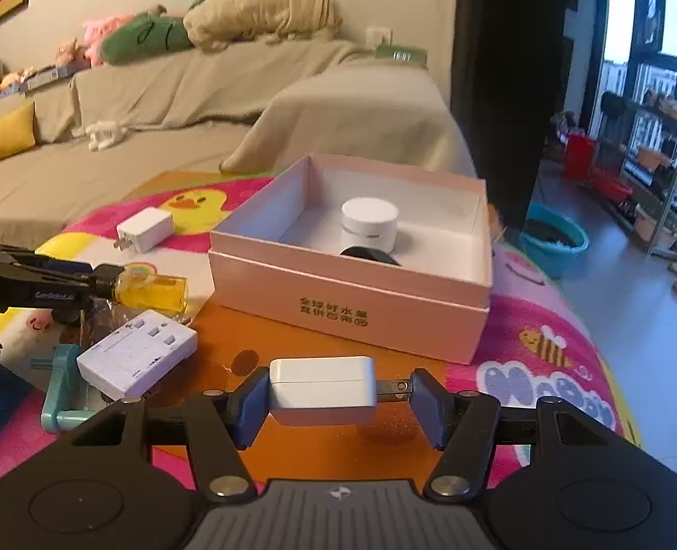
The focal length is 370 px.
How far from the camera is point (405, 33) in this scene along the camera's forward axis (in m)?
1.08

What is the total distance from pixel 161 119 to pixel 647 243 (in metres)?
2.36

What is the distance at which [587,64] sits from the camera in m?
2.50

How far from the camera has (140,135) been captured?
100.6 centimetres

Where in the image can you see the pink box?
(478, 229)

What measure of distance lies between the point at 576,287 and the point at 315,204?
1303 mm

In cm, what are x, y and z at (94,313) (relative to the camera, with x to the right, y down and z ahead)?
(-19.4, 2.9, 25.3)

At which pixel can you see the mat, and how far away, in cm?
(561, 300), 34.7 cm

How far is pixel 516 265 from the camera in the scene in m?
0.37

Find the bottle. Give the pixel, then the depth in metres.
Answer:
(153, 287), 0.261 metres

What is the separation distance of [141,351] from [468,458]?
8.39 inches

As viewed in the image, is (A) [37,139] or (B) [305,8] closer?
(B) [305,8]

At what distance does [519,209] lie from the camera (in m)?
1.10

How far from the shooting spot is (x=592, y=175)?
2.17m

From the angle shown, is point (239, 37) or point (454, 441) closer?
point (454, 441)

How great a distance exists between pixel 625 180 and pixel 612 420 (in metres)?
2.69

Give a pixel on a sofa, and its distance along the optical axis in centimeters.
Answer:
[184, 98], 107.3 centimeters

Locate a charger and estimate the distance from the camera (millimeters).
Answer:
[145, 230], 354 millimeters

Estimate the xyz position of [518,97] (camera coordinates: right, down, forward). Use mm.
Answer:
(471, -472, 830)

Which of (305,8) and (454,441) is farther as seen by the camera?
(305,8)

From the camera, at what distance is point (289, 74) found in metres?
1.00

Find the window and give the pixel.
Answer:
(662, 73)

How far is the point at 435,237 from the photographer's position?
39.5 centimetres
